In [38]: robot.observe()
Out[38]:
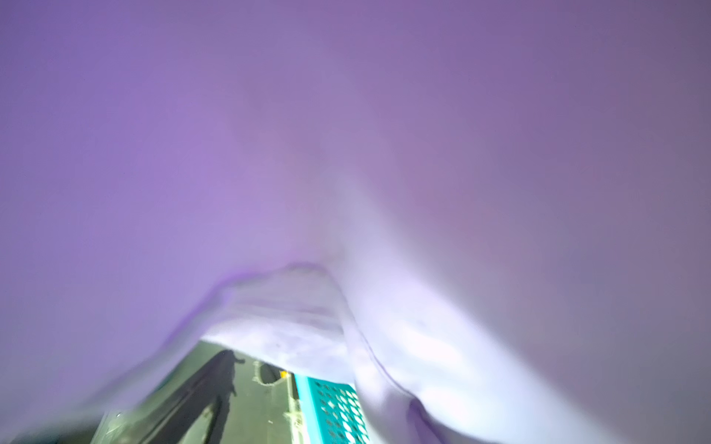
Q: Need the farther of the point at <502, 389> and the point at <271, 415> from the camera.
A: the point at <271, 415>
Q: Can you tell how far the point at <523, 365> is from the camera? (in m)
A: 0.062 meters
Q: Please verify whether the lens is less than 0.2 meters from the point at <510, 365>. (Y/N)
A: Y
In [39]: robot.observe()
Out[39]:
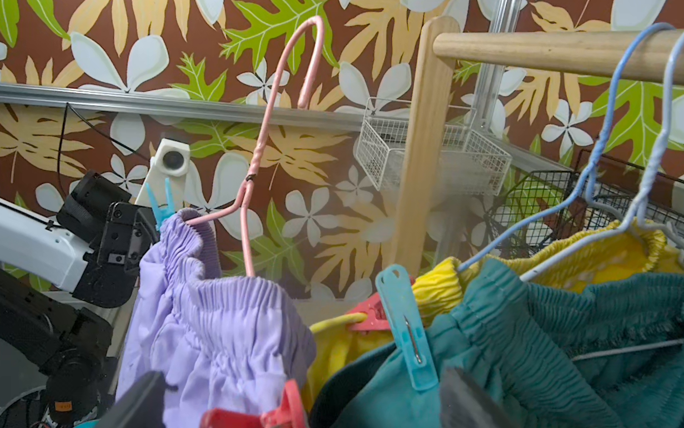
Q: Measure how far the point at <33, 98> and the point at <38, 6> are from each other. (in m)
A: 0.146 meters
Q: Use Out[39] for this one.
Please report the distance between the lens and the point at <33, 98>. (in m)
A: 0.593 meters
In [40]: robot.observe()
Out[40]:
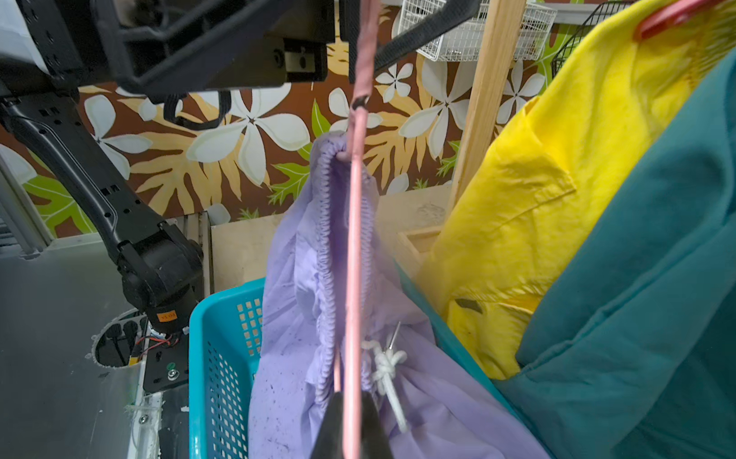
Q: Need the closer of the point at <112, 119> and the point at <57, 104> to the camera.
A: the point at <57, 104>
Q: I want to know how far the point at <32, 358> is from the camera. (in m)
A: 0.371 meters
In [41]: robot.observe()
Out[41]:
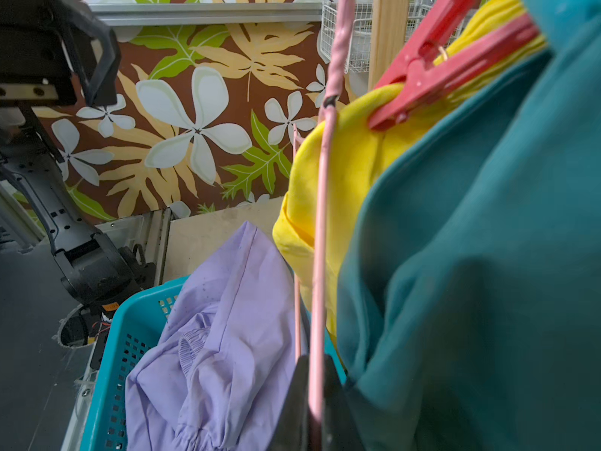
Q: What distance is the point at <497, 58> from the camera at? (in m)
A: 0.064 meters
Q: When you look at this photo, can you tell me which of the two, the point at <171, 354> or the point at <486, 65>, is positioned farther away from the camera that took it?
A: the point at <171, 354>
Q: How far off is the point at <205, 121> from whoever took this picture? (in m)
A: 0.626 meters
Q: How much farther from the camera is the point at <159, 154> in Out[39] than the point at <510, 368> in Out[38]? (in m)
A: 0.314 meters
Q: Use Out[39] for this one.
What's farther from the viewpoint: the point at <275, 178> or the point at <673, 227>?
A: the point at <275, 178>
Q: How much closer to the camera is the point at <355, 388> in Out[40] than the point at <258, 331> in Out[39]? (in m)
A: 0.094 meters
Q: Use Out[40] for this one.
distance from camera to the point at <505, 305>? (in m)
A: 0.253 meters
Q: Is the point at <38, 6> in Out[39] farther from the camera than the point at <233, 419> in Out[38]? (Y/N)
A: Y
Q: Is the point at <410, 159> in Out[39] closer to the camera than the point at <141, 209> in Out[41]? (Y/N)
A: Y
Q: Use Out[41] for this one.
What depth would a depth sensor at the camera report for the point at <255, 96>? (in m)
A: 0.629 meters
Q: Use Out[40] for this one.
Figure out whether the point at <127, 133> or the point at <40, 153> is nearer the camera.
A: the point at <40, 153>
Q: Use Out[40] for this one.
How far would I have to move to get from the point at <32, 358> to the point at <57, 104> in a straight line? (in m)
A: 0.312 meters
